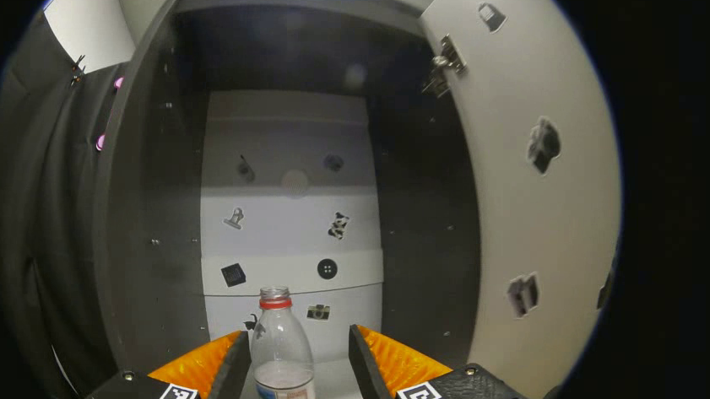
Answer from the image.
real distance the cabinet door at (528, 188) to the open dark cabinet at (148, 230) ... 37.2 cm
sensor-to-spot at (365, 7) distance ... 28.9 cm
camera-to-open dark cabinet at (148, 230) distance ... 18.9 cm
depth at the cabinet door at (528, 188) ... 23.4 cm
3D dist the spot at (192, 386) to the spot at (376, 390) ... 8.0 cm
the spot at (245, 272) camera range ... 43.7 cm
